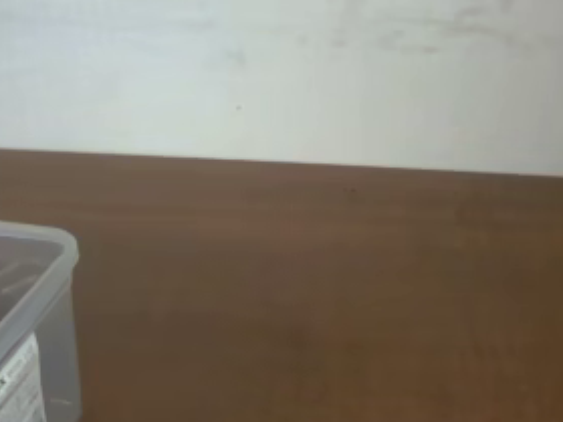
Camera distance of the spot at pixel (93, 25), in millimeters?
about 593 millimeters

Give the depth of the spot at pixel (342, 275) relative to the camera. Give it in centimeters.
about 45.8 centimeters

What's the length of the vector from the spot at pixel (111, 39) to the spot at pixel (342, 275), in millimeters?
about 310 millimeters

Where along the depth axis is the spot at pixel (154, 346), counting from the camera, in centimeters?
about 38.9 centimeters

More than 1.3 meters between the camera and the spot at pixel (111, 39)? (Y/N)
N

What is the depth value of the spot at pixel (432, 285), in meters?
about 0.449 meters

